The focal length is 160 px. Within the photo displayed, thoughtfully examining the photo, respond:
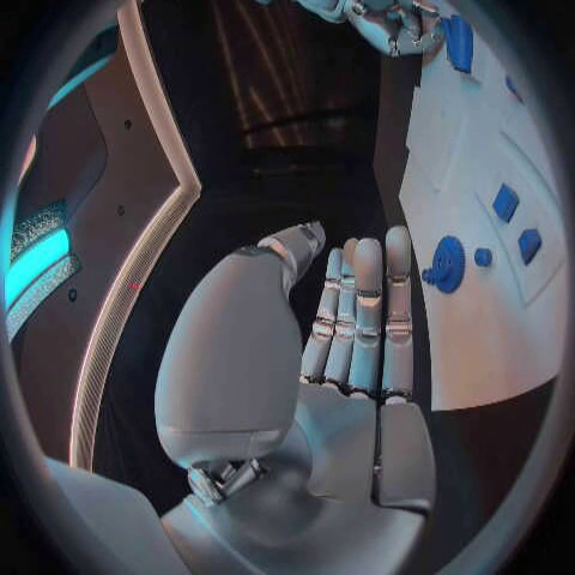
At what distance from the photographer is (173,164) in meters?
1.052

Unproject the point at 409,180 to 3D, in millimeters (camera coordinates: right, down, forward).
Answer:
(278, -200, 279)

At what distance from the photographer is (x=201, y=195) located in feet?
4.482

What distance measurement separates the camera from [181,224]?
1.244 metres

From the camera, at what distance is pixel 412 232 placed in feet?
0.919

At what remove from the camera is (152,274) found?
3.542 ft

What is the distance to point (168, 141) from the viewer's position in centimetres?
95.6

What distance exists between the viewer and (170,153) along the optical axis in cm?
100.9

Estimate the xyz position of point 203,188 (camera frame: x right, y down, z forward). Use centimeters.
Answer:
(-87.4, -80.7, 138.2)

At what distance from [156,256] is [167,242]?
140 mm

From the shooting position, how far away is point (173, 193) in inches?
44.19

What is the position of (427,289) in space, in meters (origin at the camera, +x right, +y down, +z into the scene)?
(0.233, 0.002, 0.212)

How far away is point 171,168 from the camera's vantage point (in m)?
1.055
